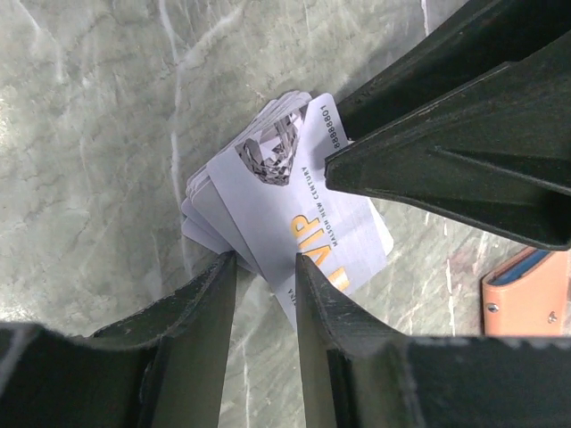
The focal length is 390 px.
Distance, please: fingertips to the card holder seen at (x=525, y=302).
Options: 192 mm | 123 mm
192 mm
